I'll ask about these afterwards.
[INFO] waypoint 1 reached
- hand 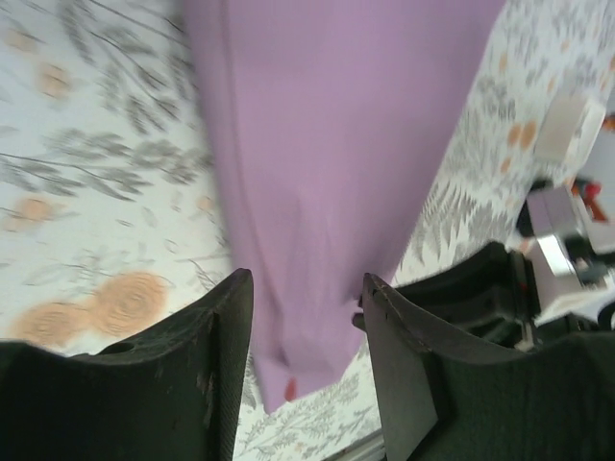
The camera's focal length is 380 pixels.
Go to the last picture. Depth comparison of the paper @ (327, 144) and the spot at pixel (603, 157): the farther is the spot at pixel (603, 157).
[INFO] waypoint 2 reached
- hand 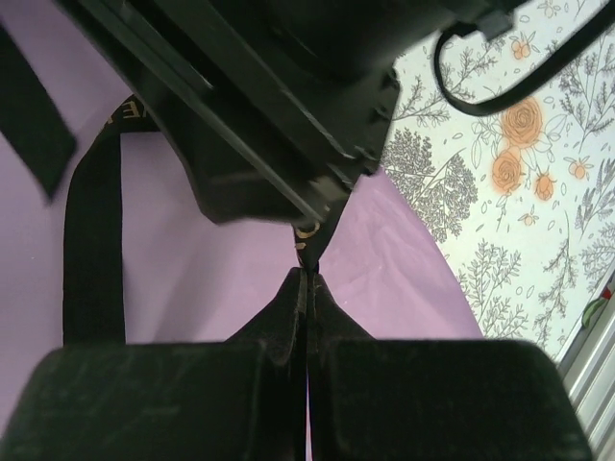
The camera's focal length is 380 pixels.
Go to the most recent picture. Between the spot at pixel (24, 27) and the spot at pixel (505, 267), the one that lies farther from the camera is the spot at pixel (505, 267).
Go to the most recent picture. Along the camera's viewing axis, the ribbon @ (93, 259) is 17.5cm out.
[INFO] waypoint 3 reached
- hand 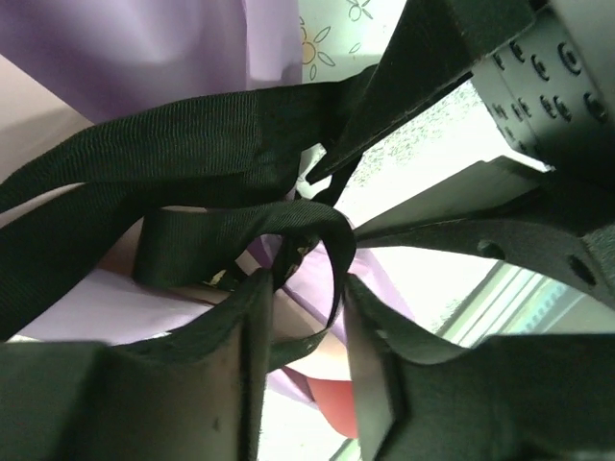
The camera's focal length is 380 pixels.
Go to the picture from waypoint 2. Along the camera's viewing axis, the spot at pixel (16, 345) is 16.2cm out.
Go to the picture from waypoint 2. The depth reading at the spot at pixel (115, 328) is 17.9cm.
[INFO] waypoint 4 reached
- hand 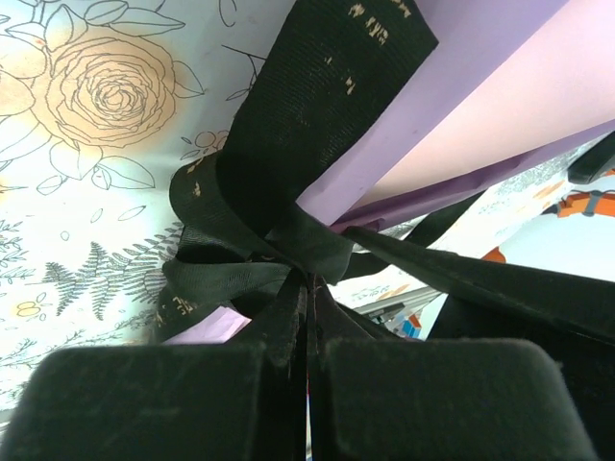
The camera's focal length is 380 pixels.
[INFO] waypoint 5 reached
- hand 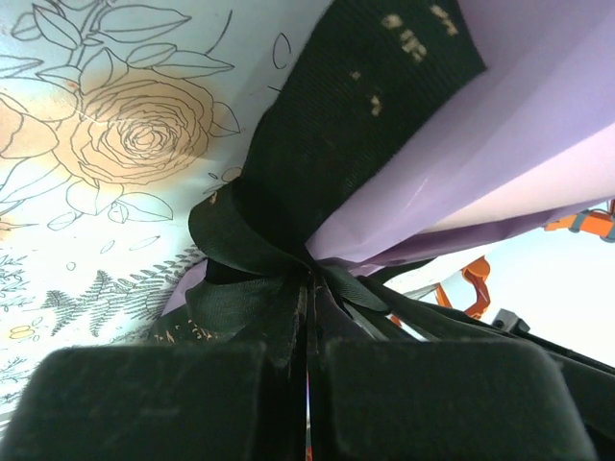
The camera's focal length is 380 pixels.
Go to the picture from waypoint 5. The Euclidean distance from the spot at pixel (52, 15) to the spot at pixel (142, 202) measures 6.5cm.
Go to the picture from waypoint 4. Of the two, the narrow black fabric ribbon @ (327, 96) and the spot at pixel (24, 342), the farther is the spot at pixel (24, 342).
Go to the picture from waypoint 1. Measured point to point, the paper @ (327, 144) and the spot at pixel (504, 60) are 25.8cm apart.
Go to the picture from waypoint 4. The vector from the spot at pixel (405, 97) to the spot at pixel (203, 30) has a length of 6.4cm.
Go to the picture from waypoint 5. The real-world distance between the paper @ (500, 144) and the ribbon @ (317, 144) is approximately 4.6cm.
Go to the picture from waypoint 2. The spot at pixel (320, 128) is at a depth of 9.2cm.
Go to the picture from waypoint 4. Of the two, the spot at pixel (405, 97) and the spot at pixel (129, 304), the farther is the spot at pixel (129, 304).
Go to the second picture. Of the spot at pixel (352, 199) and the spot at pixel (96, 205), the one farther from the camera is the spot at pixel (352, 199).
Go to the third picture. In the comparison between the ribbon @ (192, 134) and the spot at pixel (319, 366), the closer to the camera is the ribbon @ (192, 134).
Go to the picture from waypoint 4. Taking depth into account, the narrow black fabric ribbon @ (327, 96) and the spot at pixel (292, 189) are 3.5cm apart.
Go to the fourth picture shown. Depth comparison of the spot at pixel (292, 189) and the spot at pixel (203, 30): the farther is the spot at pixel (292, 189).
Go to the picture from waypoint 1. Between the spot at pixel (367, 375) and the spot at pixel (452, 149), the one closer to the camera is the spot at pixel (452, 149).
